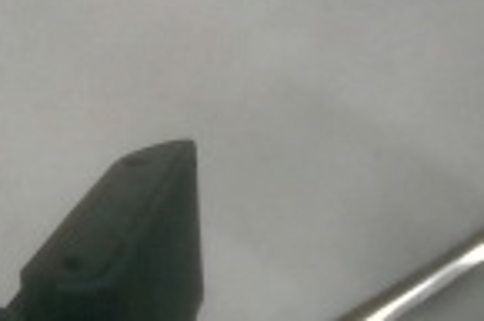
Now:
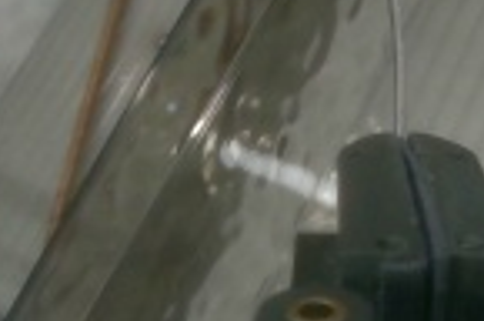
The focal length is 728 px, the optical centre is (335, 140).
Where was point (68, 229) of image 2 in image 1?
out of view
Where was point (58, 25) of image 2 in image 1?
out of view
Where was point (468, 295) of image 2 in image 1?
on the gripper
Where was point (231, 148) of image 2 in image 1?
out of view
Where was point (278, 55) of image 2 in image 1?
out of view
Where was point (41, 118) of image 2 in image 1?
out of view
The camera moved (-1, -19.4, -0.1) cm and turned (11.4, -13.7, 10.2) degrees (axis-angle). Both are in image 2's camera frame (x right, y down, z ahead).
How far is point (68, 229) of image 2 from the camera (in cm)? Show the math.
Same point in image 1: out of view, so can't triangulate
Estimated depth ≈ 20.2 cm
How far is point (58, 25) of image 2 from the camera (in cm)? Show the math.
Same point in image 1: out of view, so can't triangulate
Estimated depth ≈ 35.1 cm
